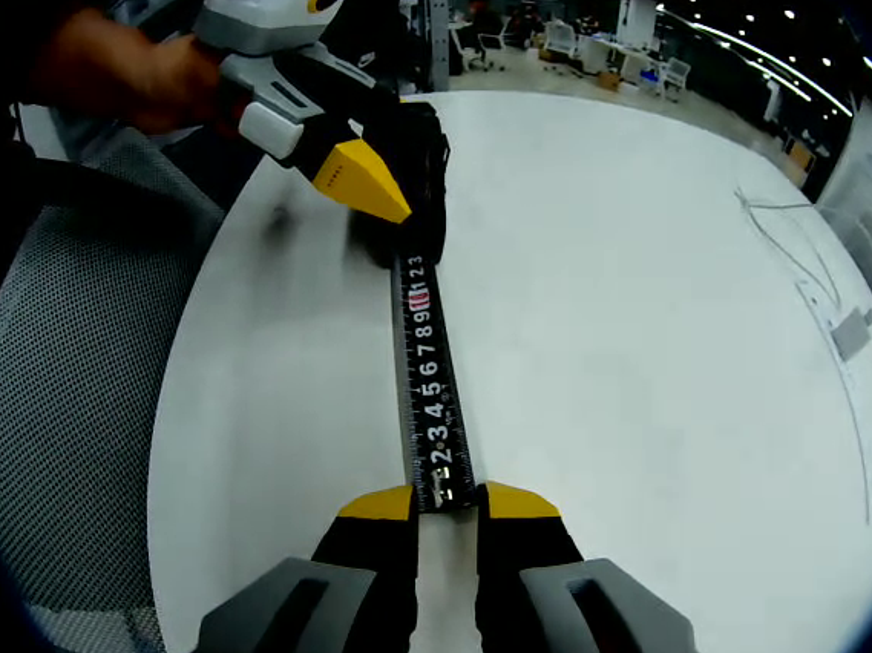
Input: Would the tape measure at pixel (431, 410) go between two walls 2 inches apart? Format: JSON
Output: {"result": true}
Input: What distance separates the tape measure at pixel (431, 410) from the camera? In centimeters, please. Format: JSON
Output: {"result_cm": 12.2}
